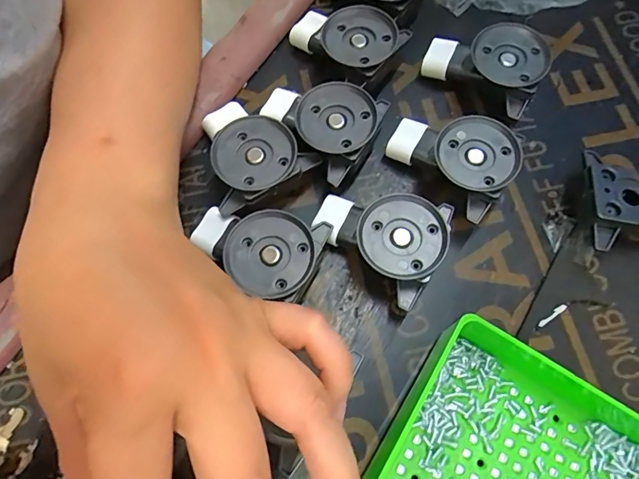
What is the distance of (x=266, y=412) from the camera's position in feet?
0.454

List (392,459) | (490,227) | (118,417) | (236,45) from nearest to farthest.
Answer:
(118,417)
(392,459)
(490,227)
(236,45)

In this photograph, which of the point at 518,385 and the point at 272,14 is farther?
the point at 272,14

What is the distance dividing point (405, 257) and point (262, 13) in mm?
179

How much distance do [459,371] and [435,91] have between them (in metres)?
0.164

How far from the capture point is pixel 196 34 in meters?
0.258

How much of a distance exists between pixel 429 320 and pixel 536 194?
97 millimetres

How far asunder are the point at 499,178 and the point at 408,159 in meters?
0.049

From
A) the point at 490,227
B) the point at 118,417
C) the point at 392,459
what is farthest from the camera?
the point at 490,227

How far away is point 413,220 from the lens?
0.213 meters

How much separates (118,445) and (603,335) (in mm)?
225

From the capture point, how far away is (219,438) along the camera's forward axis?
126mm

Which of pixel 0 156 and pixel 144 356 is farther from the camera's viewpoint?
pixel 0 156

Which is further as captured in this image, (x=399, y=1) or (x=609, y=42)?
(x=609, y=42)

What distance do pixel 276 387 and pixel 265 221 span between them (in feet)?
0.298

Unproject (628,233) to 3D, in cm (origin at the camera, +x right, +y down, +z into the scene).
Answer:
(16.6, -0.3, 23.5)

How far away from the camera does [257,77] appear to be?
26.6 cm

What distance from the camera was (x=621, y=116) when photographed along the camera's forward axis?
0.265m

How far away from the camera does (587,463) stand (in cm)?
19.0

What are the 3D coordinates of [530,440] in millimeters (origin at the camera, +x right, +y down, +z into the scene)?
(94, 89, 195)

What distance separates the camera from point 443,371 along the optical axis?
20.1 centimetres

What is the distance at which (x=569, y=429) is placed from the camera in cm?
19.7

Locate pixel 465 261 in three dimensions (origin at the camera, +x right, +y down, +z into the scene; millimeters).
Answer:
(77, 12, 232)
